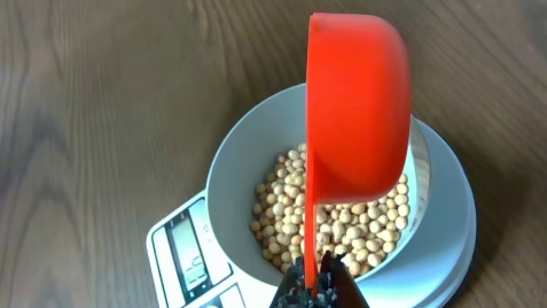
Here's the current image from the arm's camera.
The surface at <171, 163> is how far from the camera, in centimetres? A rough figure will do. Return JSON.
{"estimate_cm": 35}

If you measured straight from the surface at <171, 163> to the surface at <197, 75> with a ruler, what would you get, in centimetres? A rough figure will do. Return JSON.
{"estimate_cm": 10}

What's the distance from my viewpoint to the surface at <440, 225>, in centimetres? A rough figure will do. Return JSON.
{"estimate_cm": 19}

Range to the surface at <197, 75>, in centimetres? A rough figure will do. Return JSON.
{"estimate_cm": 40}

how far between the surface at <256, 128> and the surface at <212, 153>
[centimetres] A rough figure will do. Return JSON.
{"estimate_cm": 11}

